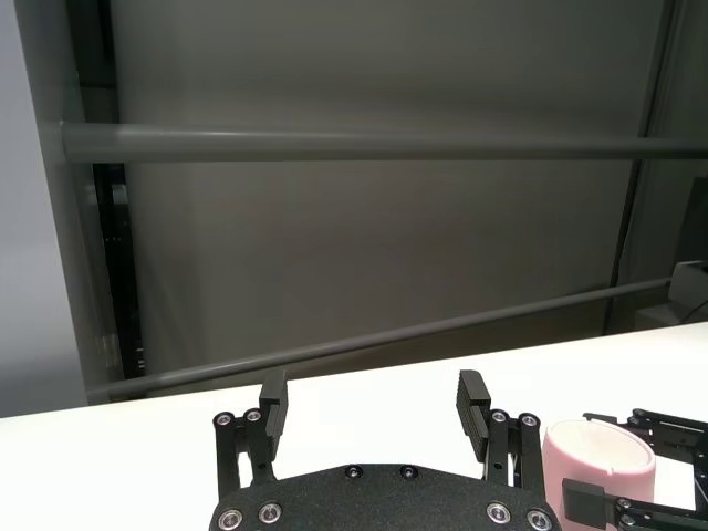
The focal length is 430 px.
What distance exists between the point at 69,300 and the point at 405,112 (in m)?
0.696

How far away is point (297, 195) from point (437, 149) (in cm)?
28.2

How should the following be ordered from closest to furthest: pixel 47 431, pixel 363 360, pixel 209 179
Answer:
1. pixel 47 431
2. pixel 209 179
3. pixel 363 360

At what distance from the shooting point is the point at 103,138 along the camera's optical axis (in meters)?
0.492

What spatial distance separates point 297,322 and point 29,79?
2.083 ft

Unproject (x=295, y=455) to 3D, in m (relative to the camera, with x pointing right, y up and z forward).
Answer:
(-0.043, -0.149, 0.338)

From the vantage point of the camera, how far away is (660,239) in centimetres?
129.1

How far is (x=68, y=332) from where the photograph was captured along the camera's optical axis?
412 millimetres

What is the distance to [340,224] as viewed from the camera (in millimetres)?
881

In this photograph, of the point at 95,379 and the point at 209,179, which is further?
the point at 209,179

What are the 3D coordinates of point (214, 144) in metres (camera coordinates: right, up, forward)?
(-0.174, 0.154, 0.552)

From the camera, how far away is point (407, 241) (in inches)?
37.83

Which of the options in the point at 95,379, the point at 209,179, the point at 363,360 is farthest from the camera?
the point at 363,360

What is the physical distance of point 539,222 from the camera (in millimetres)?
1114

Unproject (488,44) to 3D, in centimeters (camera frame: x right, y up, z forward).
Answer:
(29.3, 46.6, 91.2)

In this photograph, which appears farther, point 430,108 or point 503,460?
point 430,108

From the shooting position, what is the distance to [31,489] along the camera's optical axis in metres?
0.299

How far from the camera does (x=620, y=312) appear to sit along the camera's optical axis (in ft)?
4.312

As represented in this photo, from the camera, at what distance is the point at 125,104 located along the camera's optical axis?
69.6 cm

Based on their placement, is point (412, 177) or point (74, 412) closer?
point (74, 412)

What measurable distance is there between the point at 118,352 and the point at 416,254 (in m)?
0.631

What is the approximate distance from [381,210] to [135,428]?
65.1 centimetres

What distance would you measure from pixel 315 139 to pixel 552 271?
33.82 inches
